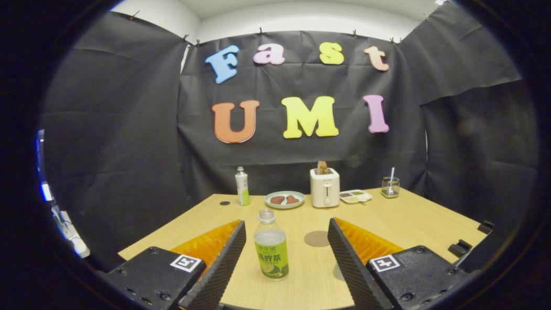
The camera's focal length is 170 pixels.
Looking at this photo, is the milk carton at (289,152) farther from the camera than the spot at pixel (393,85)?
No milk carton in view, so I can't say.
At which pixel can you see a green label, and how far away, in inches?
(242,187), 31.0in
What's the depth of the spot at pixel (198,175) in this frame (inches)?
Approx. 40.5in.
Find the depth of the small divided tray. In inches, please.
Approx. 29.5in.
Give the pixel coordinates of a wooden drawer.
The camera can't see the wooden drawer from here.
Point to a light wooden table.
(422,223)
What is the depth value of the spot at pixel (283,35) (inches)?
Approx. 38.6in.
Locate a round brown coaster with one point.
(316,238)
